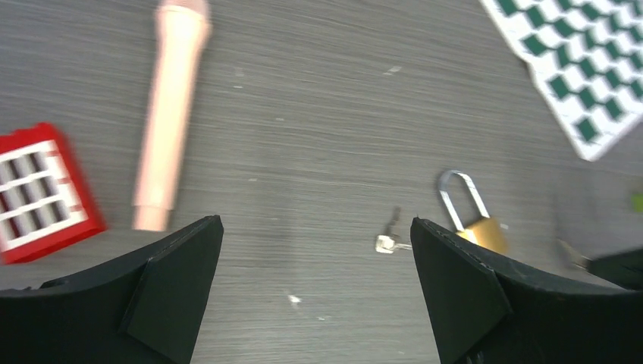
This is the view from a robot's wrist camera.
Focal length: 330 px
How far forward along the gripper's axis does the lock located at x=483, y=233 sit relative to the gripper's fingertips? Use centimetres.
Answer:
11.7
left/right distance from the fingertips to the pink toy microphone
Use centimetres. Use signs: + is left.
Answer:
12.4
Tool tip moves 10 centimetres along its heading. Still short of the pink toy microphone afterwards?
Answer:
yes
